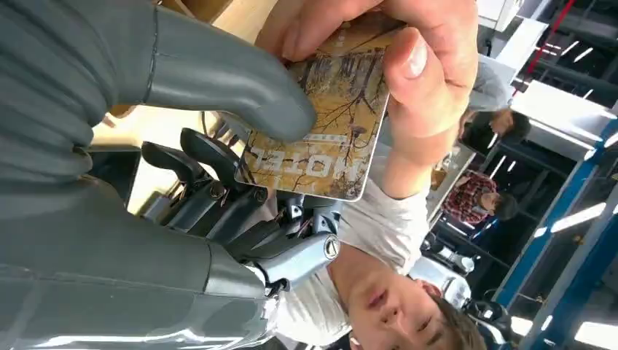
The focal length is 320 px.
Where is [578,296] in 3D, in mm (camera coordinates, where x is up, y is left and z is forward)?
(-1132, -2552, 2962)

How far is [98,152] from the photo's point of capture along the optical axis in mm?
368

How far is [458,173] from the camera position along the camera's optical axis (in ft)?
8.86

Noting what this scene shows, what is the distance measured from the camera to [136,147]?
16.15 inches

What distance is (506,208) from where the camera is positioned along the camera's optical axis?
7.804 ft

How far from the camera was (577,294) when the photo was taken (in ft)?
9.73

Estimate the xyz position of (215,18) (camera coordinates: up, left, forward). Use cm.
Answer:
(12.6, 7.4, 24.8)

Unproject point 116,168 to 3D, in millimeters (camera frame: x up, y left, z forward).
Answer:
(11, 245, 399)

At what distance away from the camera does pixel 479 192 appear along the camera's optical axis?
254.4 centimetres

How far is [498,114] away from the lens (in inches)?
87.39

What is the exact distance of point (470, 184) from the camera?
8.615ft

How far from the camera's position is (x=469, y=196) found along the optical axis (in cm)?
259.2
